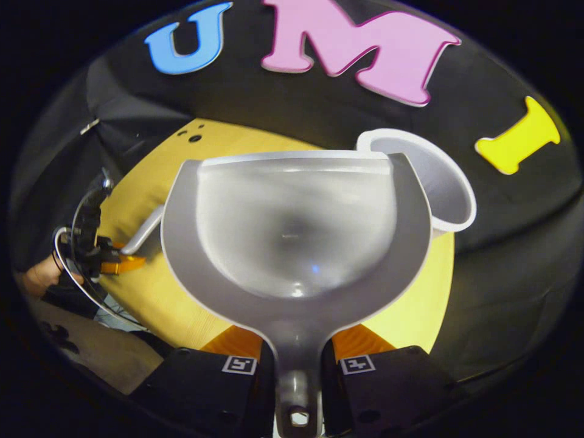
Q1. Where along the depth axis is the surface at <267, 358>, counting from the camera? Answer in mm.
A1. 73 millimeters

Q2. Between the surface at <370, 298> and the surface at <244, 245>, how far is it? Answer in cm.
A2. 11.3 centimeters

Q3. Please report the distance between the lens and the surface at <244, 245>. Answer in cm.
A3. 16.4 centimeters

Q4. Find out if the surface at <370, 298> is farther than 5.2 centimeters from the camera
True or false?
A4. true

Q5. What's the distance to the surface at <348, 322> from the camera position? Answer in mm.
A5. 101 millimeters

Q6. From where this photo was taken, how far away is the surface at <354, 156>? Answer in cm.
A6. 16.2 centimeters

